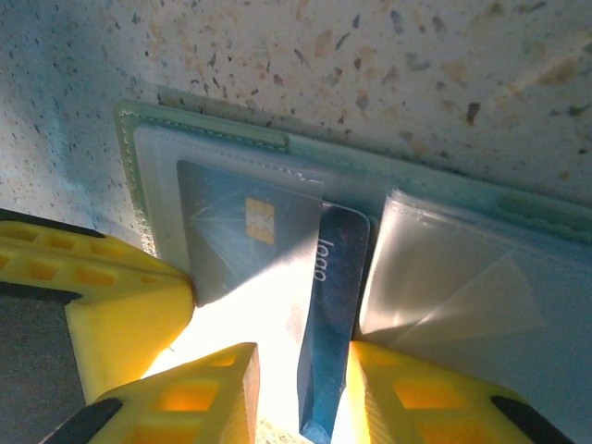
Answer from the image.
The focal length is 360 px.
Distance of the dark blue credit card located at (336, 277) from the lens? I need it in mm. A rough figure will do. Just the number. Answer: 85
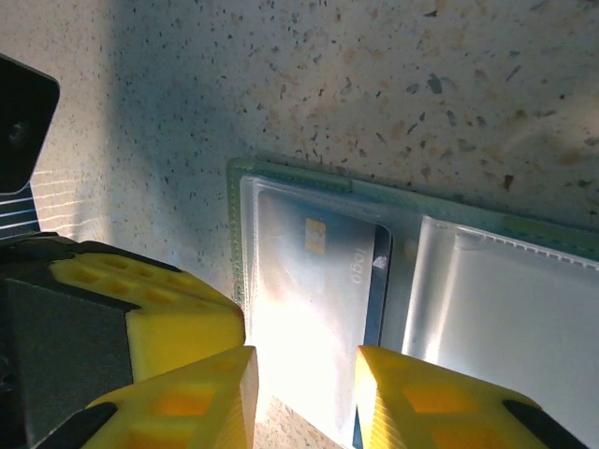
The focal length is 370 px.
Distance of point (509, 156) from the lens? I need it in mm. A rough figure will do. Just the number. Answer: 83
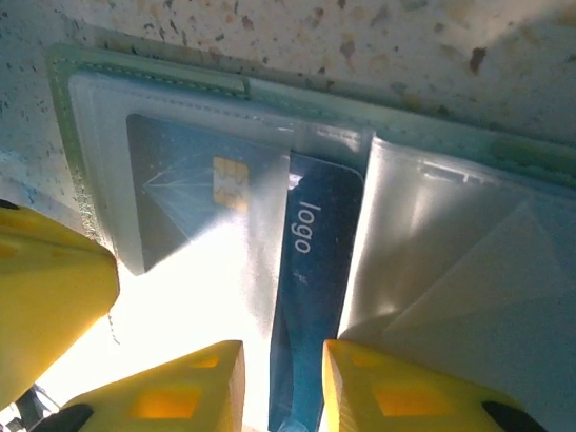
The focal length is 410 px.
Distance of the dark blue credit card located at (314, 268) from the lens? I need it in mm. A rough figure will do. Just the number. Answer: 87
